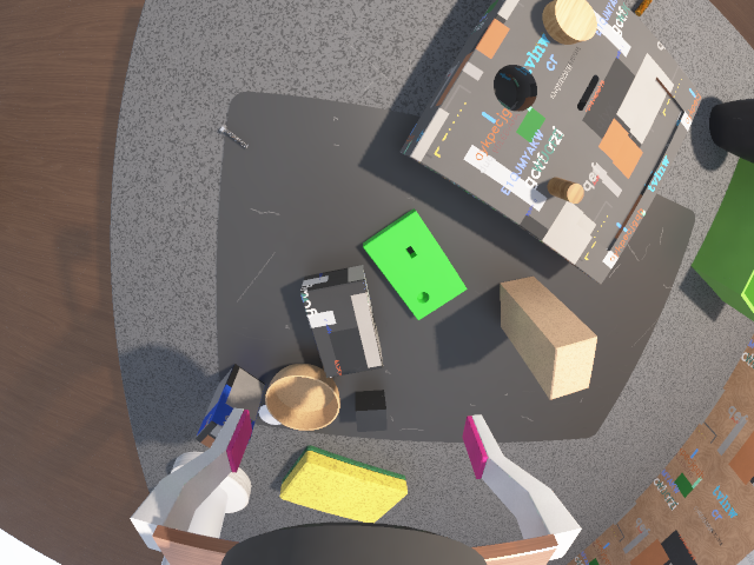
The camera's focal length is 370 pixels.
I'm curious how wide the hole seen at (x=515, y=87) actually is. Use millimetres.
27
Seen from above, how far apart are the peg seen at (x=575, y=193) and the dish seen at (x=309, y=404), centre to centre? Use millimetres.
235
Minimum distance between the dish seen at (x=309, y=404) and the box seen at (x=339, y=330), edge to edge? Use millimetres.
9
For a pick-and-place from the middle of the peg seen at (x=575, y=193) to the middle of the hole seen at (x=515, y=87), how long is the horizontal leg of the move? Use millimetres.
62
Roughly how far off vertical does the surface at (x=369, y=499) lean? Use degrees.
90
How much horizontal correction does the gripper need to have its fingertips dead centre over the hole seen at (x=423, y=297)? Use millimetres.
50
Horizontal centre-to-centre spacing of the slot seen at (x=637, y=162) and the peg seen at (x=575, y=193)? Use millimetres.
68
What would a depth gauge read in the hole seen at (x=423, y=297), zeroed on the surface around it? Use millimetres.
7
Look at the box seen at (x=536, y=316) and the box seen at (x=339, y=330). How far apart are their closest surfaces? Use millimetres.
96
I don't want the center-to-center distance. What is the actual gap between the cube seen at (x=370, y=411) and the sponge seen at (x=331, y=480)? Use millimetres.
60
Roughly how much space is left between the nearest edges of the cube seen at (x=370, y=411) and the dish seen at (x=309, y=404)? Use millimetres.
12
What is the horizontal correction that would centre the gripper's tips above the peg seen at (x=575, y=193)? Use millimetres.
154
